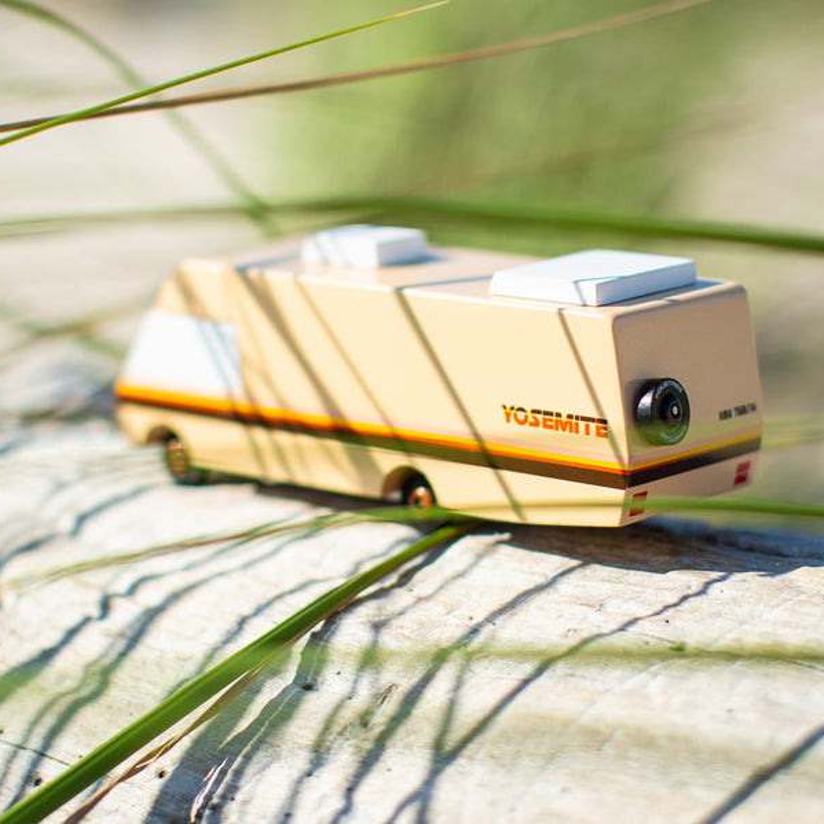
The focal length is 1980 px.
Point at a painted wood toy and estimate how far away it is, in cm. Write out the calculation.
Location: (451, 374)
Edges: (127, 358), (760, 391)
Apparent span = √((760 − 127)² + (391 − 358)²) = 634 px
Physical span ≈ 7.8 cm
Depth = focal length × physical span ÷ apparent span = 1980 × 7.8 ÷ 634 = 24.4 cm
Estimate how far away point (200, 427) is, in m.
0.272
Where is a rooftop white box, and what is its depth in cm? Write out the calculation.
Location: (594, 277)
Edges: (490, 285), (694, 271)
Apparent span = √((694 − 490)² + (285 − 271)²) = 204 px
Physical span ≈ 2.4 cm
Depth = focal length × physical span ÷ apparent span = 1980 × 2.4 ÷ 204 = 23.3 cm
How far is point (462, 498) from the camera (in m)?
0.247
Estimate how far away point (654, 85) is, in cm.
32.3
